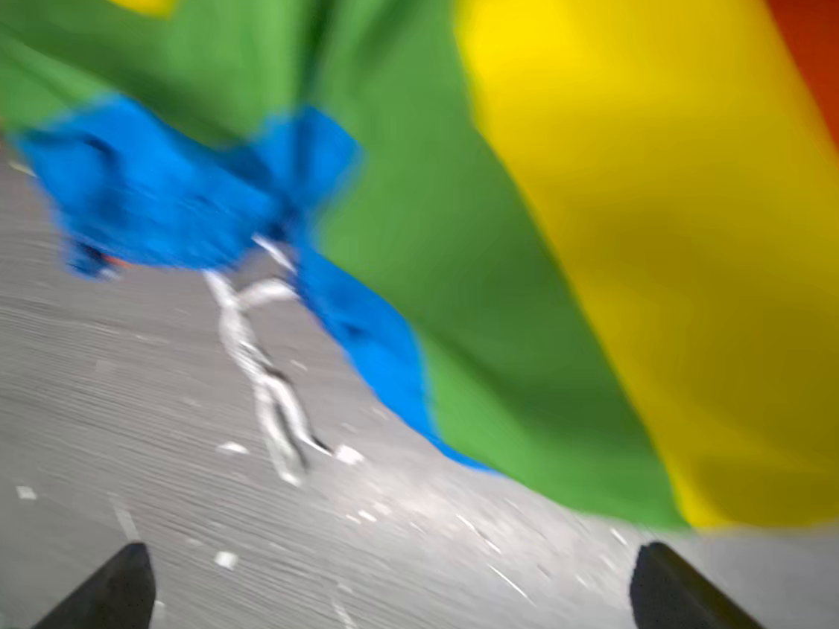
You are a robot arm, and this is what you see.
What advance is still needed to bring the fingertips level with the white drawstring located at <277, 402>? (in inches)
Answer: Still 6.0 inches.
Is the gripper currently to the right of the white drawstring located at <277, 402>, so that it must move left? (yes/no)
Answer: Yes.
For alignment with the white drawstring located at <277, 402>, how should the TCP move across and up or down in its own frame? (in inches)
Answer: Move the gripper 2.6 inches to the left and 3.6 inches down.
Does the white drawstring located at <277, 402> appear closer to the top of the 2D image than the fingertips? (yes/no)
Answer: Yes.
